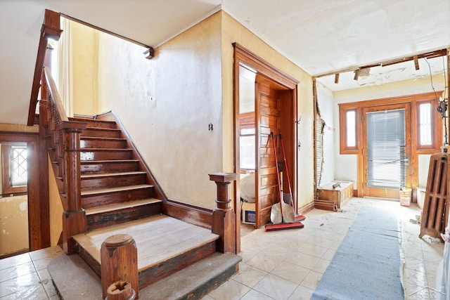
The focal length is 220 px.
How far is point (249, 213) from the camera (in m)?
3.566
